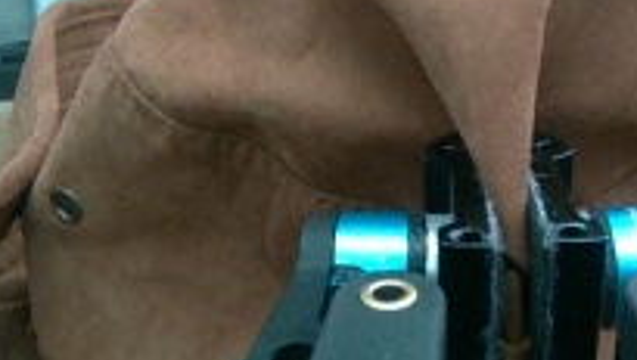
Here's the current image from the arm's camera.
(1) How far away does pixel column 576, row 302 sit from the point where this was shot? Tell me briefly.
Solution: Roughly 8.1 cm.
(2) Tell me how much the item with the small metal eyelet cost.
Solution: I can't tell its price from the photo.
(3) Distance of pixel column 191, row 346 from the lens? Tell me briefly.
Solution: 15.8 cm, roughly.
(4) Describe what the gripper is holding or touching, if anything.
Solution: A fold of brown, suede-like fabric is between the gripper's black jaws.
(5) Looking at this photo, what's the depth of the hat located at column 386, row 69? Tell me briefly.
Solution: Close to 12.7 cm.
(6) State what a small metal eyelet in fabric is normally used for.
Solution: It normally reinforces a hole in the fabric, often to let air through or to take a cord.
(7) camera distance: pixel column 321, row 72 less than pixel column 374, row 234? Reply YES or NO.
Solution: NO
